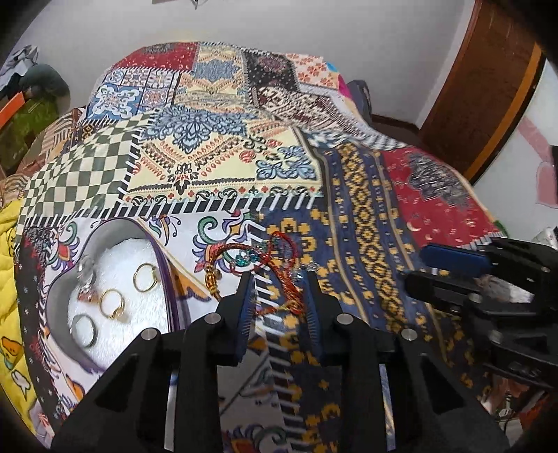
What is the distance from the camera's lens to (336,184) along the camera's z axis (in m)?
0.191

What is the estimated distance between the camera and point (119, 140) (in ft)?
0.519

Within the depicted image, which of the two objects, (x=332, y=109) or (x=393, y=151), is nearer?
(x=393, y=151)

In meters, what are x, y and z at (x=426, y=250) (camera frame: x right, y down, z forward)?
(0.108, 0.019, 0.130)

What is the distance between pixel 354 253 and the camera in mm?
178

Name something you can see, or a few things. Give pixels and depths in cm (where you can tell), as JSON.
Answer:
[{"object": "ring box", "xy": [115, 299]}, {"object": "red bracelet", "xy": [275, 264]}, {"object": "bed", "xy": [227, 167], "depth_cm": 16.8}]

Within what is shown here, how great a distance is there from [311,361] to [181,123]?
0.790 ft

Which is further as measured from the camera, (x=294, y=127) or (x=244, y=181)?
(x=294, y=127)

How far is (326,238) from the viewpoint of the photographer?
17.5cm

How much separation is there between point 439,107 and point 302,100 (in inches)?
71.02

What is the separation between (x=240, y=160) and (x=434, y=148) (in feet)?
6.770

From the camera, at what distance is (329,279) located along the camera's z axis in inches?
6.28

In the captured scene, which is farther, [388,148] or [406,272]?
[388,148]

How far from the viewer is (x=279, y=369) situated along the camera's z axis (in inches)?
4.39

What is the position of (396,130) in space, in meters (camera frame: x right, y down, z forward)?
(1.082, -0.882, 1.649)

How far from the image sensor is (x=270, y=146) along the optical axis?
0.199 m

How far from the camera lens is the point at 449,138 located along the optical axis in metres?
1.290

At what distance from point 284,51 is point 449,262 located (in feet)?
4.750
